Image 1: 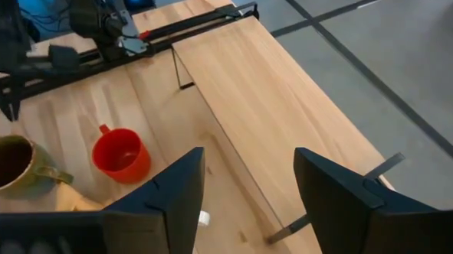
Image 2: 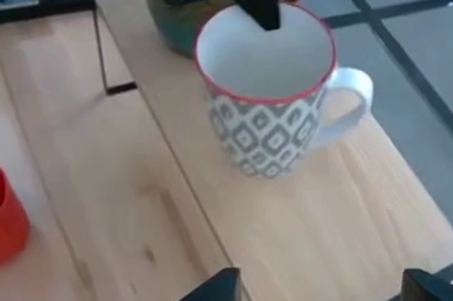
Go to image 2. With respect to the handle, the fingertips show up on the left side of the frame.
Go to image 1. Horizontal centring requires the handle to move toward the right.
